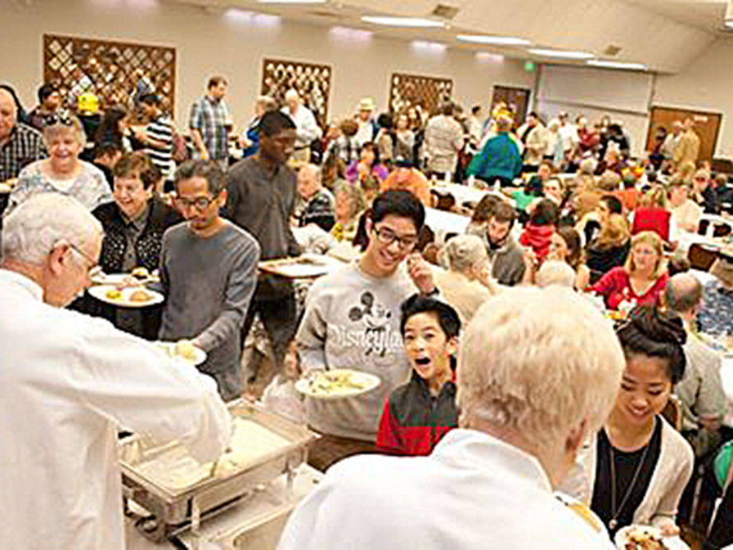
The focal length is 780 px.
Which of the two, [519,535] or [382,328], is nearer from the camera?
[519,535]

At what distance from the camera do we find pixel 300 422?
9.41ft

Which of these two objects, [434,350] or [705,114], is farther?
[705,114]

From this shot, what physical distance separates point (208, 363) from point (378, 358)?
33.2 inches

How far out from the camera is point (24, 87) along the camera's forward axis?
11.7m

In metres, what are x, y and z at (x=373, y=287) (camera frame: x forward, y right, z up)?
(2.94, 0.03, -0.05)

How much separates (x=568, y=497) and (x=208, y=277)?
5.50ft

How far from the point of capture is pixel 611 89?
65.1ft

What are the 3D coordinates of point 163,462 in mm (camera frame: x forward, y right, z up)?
(2109, -546, -505)

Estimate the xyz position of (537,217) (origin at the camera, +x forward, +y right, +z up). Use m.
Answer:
(5.97, 1.31, 0.44)

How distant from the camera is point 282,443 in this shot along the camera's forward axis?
7.51 feet

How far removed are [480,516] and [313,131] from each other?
9593 mm

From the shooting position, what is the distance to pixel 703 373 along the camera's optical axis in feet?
12.1

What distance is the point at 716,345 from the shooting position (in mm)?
4561

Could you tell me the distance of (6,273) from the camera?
1.74 m

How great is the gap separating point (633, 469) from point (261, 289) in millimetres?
2853

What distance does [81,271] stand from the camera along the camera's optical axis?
6.38 feet

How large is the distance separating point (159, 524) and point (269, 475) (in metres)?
0.32

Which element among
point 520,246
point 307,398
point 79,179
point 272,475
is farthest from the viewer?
point 520,246

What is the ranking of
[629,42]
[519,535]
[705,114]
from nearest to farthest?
[519,535], [629,42], [705,114]

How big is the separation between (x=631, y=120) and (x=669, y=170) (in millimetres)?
6284

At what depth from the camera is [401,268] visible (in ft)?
9.95

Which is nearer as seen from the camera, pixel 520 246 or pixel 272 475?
pixel 272 475
